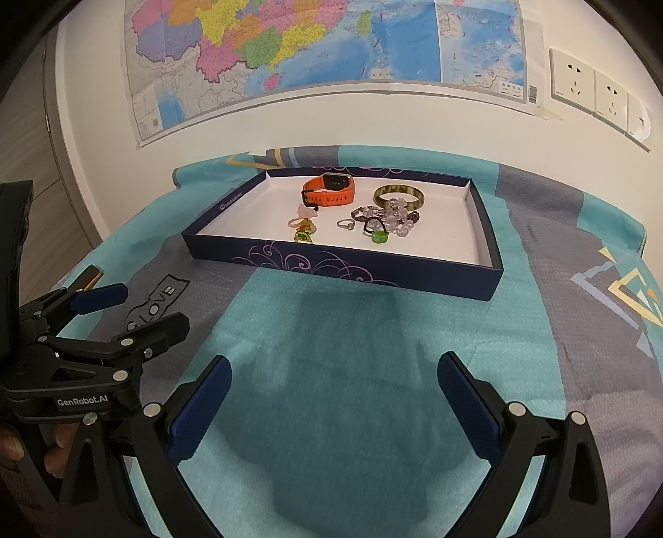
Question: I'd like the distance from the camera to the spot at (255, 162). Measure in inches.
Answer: 16.8

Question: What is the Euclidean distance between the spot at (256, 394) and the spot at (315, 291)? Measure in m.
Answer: 0.090

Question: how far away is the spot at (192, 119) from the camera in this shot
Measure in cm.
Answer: 41.6

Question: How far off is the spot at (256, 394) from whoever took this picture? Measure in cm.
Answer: 13.7

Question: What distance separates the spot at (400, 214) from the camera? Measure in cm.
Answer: 23.4

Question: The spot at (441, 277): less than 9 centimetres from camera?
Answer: No

